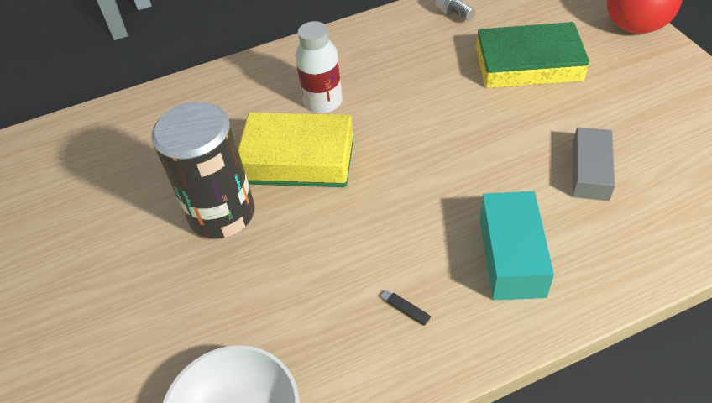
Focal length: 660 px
What depth would a depth sensor at the camera report for the bottle seen at (318,69)? Give it in cm. Answer in a sentence.
The camera sees the bottle seen at (318,69) at a depth of 67.9 centimeters.
Find the distance between the can seen at (204,169) and the camera. Give it in cm. Answer in a sentence.
The can seen at (204,169) lies at roughly 55.0 centimeters from the camera.
how far is it the bottle seen at (318,69) to the block seen at (593,164)
Give it in cm. Answer in a sentence.
From the bottle seen at (318,69) to the block seen at (593,164) it is 28.6 centimeters.
depth of the spot at (295,118)
Give it in cm. Answer in a sentence.
Relative to the camera, the spot at (295,118) sits at a depth of 67.6 centimeters.
how much farther is the block seen at (593,164) compared to the spot at (268,358)
Give it in cm. Answer in a sentence.
Compared with the spot at (268,358), the block seen at (593,164) is farther from the lens by 10.4 centimeters.
Tell me if the plug seen at (406,307) is beyond 30 centimeters from the camera.
yep
Say the depth of the spot at (342,41). Give it in cm. Answer in a sentence.
The distance from the camera to the spot at (342,41) is 80.3 centimeters.
